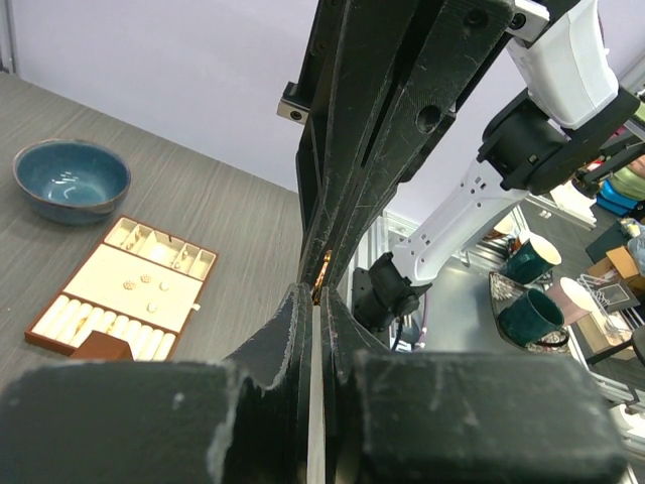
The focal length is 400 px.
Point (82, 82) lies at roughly 29.8 in from the camera.
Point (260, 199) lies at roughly 30.6 in from the camera.
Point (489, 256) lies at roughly 39.3 in from the camera.
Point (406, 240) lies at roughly 22.5 in from the camera.
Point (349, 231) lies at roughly 6.0 in from the camera.
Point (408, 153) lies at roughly 5.8 in from the camera.
